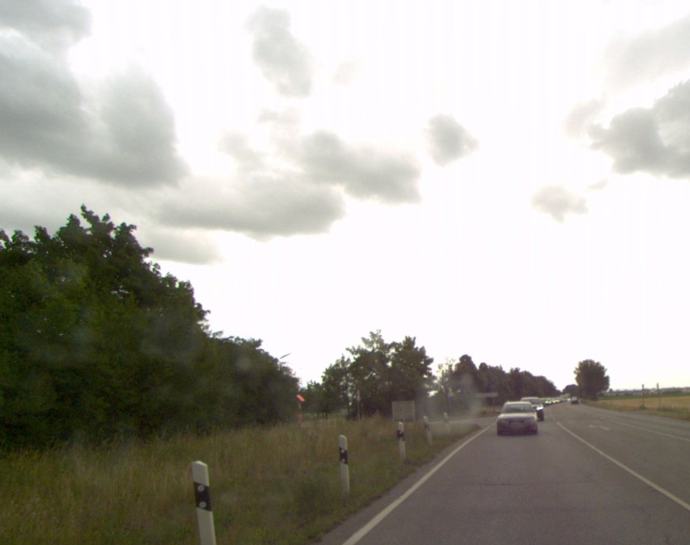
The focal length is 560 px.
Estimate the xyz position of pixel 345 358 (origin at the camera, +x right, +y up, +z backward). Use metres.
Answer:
(0.64, -9.87, -67.12)

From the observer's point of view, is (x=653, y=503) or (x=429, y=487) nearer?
(x=653, y=503)

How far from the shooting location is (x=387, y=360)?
61162mm

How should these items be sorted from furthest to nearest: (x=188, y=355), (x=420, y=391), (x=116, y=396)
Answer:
1. (x=420, y=391)
2. (x=188, y=355)
3. (x=116, y=396)

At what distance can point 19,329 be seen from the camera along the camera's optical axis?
20.3m

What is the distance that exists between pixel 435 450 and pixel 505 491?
7842mm

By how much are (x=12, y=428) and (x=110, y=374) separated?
3.13 m

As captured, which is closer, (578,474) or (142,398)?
(578,474)

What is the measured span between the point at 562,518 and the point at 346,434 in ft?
56.4

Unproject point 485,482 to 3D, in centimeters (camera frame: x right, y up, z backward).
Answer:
(270, -400, -1013)

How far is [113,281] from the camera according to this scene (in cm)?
3306

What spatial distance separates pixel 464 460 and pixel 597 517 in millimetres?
7826

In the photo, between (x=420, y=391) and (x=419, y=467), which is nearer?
(x=419, y=467)

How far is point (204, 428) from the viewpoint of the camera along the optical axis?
82.8ft

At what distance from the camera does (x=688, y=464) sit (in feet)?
35.1

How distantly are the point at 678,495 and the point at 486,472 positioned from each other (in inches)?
185

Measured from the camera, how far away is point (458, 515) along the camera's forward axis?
7.35 meters

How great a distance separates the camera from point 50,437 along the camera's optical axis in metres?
18.5

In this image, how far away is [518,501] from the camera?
809 centimetres

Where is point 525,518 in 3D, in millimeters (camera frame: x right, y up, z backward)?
(2396, -3253, -6801)

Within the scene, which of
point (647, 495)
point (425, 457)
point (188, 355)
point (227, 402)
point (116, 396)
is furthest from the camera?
point (227, 402)

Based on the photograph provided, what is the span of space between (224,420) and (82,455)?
371 inches

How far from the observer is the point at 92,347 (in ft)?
64.5
